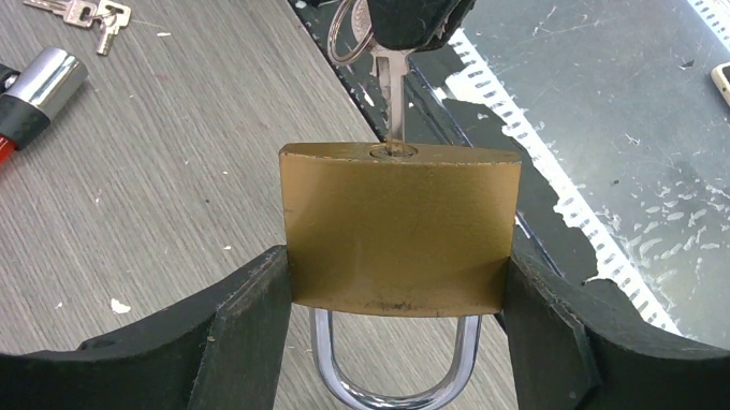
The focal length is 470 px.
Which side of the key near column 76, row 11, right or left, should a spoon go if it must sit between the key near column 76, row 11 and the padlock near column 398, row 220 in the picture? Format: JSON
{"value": "right"}
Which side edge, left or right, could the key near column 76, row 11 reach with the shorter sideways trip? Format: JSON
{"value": "left"}
